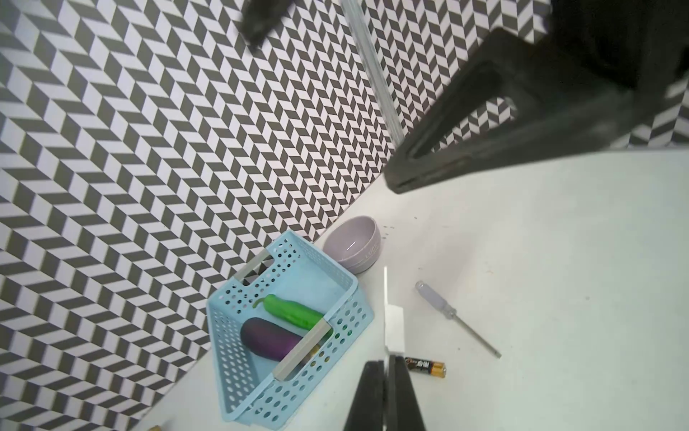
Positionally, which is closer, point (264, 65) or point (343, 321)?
point (343, 321)

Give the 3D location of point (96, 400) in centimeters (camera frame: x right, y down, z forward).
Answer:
(-46.7, 27.8, 42.0)

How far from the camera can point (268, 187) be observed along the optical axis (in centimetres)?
55.7

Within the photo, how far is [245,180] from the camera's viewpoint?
1.714ft

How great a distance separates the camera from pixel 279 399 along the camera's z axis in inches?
12.13

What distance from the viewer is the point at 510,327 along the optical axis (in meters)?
0.280

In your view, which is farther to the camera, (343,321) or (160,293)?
(160,293)

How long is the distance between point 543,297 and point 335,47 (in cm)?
64.7

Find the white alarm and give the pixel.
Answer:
(394,328)

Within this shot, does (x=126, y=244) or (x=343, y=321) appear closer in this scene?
(x=343, y=321)

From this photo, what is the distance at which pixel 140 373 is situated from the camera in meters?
0.456

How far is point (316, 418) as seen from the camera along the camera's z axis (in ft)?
1.001

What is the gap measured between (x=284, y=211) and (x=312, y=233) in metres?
0.097

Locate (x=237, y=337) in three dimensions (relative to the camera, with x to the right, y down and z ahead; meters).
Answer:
(-0.224, 0.181, 0.430)

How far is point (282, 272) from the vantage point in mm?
531

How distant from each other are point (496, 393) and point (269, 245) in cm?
45.6

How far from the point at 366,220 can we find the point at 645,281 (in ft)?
1.265

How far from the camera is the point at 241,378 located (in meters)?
0.343
